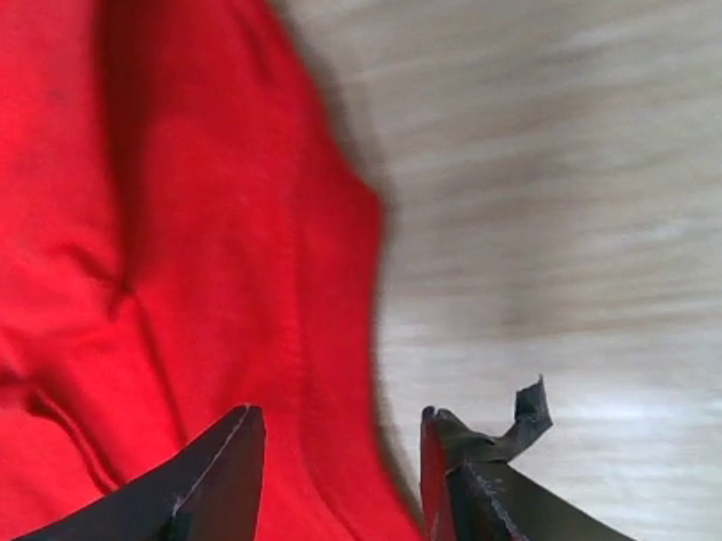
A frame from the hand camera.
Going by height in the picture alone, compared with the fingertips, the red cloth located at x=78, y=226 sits higher.
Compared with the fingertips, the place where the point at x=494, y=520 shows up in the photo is lower.
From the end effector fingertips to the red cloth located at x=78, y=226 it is 83 mm.
